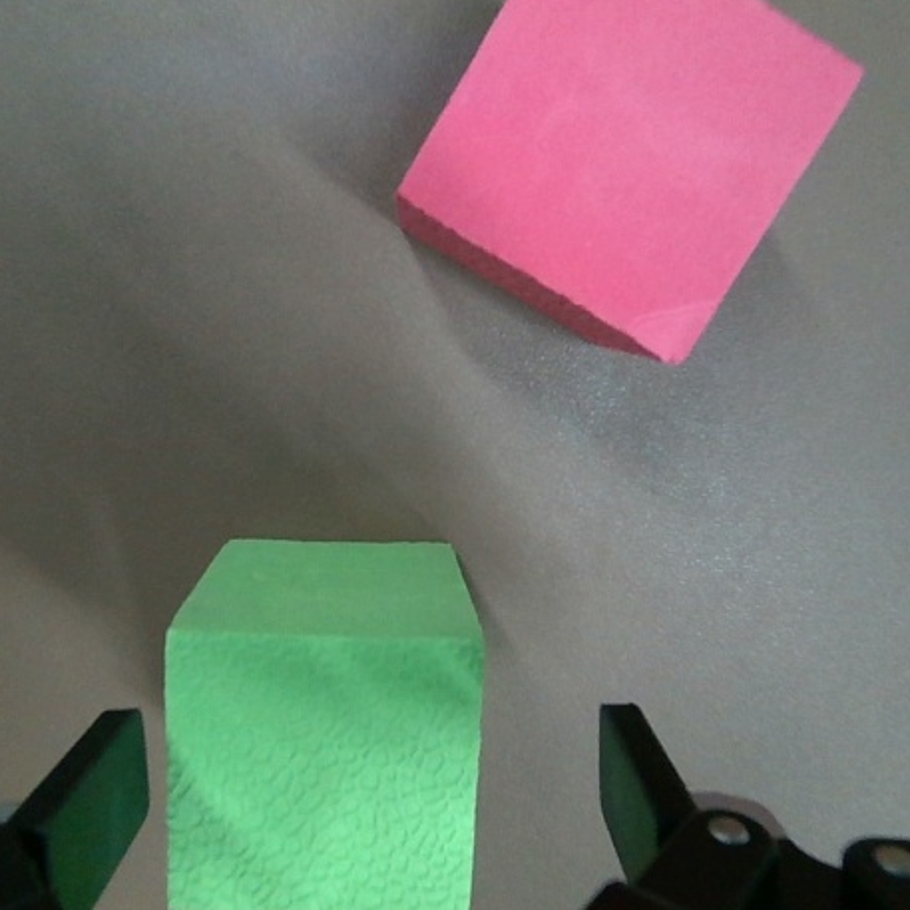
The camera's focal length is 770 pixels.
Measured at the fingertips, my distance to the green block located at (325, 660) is 2.6 centimeters.
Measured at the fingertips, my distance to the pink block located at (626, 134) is 12.5 centimeters.
